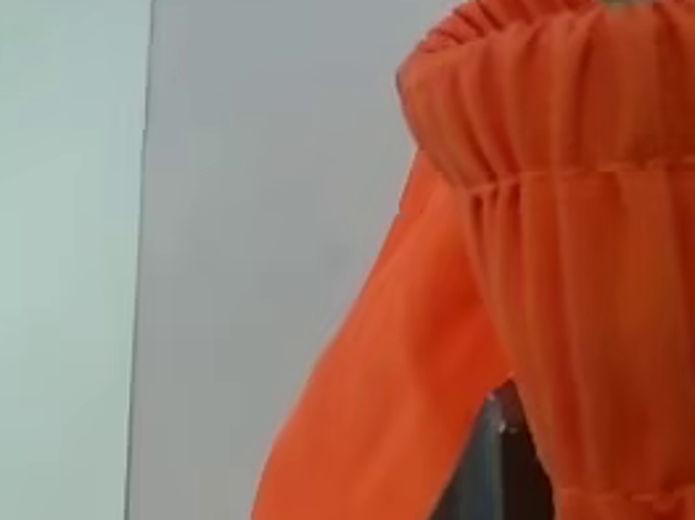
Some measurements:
the point at (x=566, y=315) range from camera: 6.0 centimeters
the point at (x=157, y=431) camera range: 37.9 centimeters
camera-to-point at (x=212, y=236) distance: 42.4 centimeters
real distance the point at (x=429, y=120) to the point at (x=188, y=178): 39.6 centimeters
the point at (x=474, y=249) observed depth: 6.4 centimeters
measured depth of the point at (x=429, y=120): 6.5 centimeters
dist the point at (x=212, y=236) to the point at (x=672, y=344): 37.2 centimeters
camera distance difference the point at (x=188, y=178) vs the point at (x=672, y=344): 39.6 centimeters
